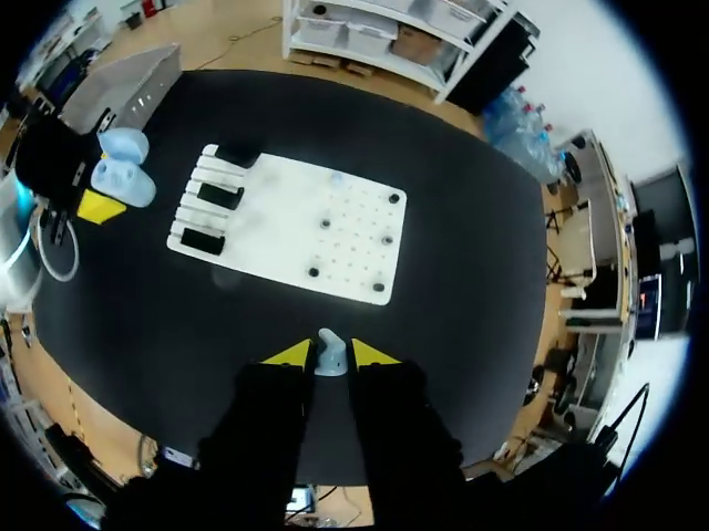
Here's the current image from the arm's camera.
how far is the surface at x=408, y=164 from the surface at x=485, y=133 in real life
(in m)
Straight line: 1.654 m.

how far is the surface at x=204, y=342 from the surface at x=481, y=253 in real life
(in m)
Straight line: 0.424 m.

how far is the surface at x=219, y=292 from the surface at x=170, y=201 in real life
(in m)
Straight line: 0.150 m.

which of the surface at x=485, y=133 and the surface at x=219, y=292 does the camera see from farther away
The surface at x=485, y=133 is the more distant one.

From where this photo was taken, how far away is the surface at x=170, y=201 in m?
Its depth is about 0.256 m.

Depth reading at the surface at x=204, y=342 in m?
Looks like 0.246 m.

Distance of the surface at x=407, y=248 from the lens in m?
It's 0.307 m away.

Report the depth value at the surface at x=481, y=253. (in m)
Looks like 0.331 m.

